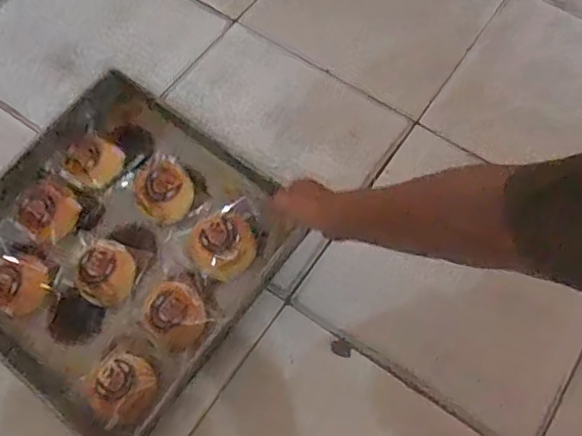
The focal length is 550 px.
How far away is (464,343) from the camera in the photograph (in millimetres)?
806

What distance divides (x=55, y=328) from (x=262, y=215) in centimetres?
33.1

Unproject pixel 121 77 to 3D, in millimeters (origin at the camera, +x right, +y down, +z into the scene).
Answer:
(-255, -212, 838)

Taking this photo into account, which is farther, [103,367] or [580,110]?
[580,110]

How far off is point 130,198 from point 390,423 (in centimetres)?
48.9

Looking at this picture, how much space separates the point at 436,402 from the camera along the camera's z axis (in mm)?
777

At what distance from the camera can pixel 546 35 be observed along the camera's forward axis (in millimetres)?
1030

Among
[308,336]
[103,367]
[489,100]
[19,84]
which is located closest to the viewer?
[103,367]

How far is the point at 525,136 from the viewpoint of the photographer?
1045 mm

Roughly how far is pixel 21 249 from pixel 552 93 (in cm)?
95.1

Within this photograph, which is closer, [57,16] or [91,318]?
[91,318]

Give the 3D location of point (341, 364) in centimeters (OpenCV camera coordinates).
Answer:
(7.3, 21.0, 79.4)

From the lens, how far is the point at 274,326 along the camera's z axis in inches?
32.66

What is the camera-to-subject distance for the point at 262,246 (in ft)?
2.645

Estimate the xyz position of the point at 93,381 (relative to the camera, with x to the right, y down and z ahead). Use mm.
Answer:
(-264, 219, 741)

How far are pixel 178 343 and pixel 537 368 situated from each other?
0.504 meters

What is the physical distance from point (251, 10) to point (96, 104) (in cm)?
36.4

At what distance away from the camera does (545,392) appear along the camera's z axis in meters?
0.770

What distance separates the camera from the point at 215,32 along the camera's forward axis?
1044 millimetres

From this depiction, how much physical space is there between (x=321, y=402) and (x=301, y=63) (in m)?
0.581

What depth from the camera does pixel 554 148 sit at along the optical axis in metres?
1.039

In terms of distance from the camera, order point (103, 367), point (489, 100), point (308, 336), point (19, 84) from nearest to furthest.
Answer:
1. point (103, 367)
2. point (308, 336)
3. point (19, 84)
4. point (489, 100)

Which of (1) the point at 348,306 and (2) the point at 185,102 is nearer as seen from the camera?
(1) the point at 348,306
